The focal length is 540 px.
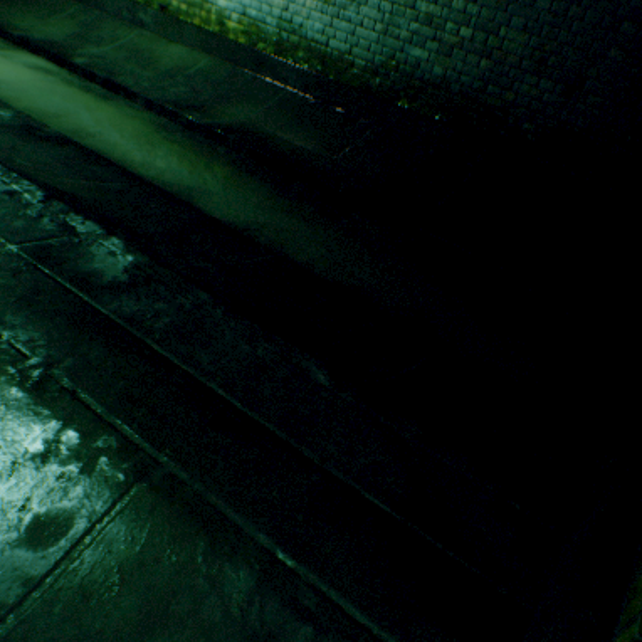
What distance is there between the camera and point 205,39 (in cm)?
744

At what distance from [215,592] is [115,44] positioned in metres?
8.09

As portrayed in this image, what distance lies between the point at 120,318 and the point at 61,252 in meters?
0.51

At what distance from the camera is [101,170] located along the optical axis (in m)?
4.10

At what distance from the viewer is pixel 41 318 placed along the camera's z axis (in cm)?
182

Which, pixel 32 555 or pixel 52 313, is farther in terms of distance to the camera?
pixel 52 313

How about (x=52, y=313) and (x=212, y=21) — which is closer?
(x=52, y=313)

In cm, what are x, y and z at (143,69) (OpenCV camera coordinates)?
(-212, -293, 721)

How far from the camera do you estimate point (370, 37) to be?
6.22m

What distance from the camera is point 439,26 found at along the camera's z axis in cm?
575

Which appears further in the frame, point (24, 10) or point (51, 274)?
point (24, 10)

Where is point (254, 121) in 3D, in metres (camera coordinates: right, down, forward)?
(-0.70, -2.09, 6.35)

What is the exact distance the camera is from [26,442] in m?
1.42

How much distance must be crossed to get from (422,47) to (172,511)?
19.0ft

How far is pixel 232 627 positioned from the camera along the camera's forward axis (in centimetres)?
108

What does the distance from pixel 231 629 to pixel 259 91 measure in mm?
6612

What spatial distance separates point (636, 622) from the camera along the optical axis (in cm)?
88

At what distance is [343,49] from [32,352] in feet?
18.9

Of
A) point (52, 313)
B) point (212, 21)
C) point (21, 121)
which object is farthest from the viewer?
point (212, 21)

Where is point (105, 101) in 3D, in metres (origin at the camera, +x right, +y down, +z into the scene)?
(-2.27, -2.23, 6.28)

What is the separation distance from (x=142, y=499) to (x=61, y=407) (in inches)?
15.4

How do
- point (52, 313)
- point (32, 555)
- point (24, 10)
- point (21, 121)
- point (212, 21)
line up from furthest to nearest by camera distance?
point (24, 10) > point (212, 21) > point (21, 121) > point (52, 313) > point (32, 555)

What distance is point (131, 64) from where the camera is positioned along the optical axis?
730cm
